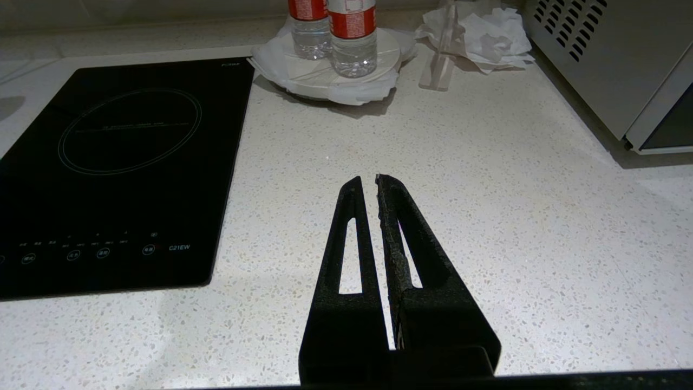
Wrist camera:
Please tell me the depth of the spot at pixel [639, 309] as seen from the camera. Use cm.
30.2
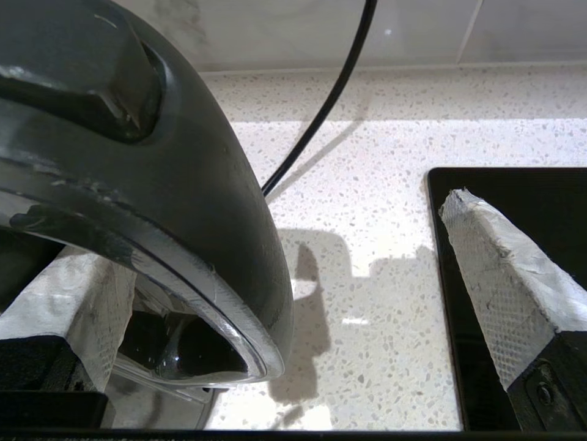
Please tell me the depth of the spot at pixel [329, 31] as seen from the camera. Use cm.
30.2
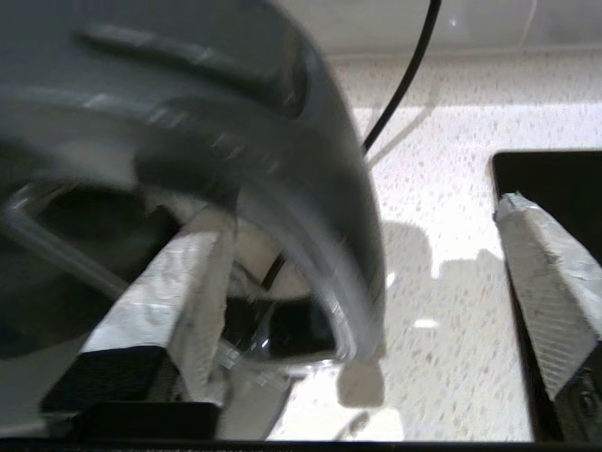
Please tell me the depth of the spot at pixel [584, 130] as seen from the camera. Use cm.
30.8
